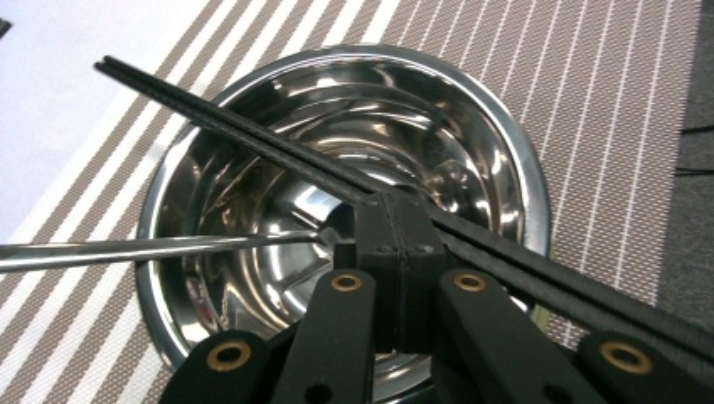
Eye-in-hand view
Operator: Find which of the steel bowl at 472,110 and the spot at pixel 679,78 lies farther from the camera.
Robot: The spot at pixel 679,78
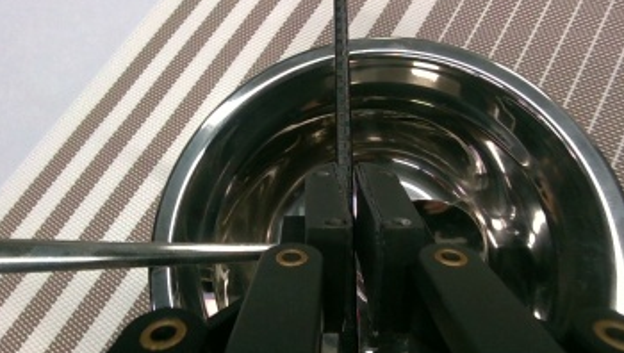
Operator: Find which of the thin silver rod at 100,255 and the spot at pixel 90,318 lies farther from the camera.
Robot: The spot at pixel 90,318
